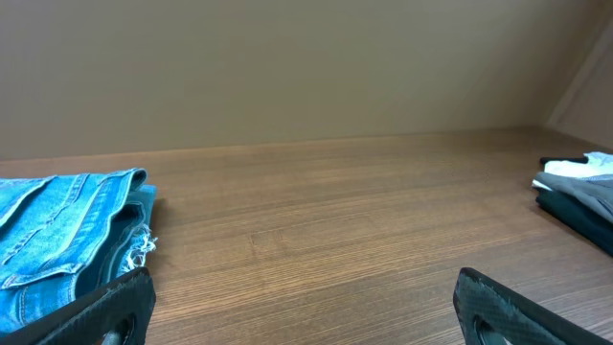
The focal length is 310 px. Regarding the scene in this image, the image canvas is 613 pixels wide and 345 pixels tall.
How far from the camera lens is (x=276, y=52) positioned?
551mm

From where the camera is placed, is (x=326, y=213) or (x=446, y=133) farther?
(x=446, y=133)

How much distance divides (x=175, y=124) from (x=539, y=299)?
58.4cm

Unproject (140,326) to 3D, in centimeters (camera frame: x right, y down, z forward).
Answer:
(-4.8, 4.4, 8.8)

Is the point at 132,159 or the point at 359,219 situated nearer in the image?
the point at 359,219

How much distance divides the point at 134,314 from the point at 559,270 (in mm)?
466

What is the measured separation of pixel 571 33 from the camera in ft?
2.489

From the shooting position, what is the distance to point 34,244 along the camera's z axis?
0.272 meters

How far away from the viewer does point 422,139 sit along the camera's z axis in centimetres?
73.7

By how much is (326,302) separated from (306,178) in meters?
0.249

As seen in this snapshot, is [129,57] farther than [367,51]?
No

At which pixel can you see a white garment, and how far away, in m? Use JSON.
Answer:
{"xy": [575, 168], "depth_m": 0.611}

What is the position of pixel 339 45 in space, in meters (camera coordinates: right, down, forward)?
(0.060, -0.240, 0.583)

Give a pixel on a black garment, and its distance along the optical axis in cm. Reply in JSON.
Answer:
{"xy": [575, 216], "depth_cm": 45.9}

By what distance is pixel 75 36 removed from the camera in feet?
1.460

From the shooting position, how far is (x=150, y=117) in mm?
538

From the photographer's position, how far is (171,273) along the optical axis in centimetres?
32.2

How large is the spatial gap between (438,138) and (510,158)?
15.9 centimetres

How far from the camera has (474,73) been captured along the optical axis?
0.728 metres
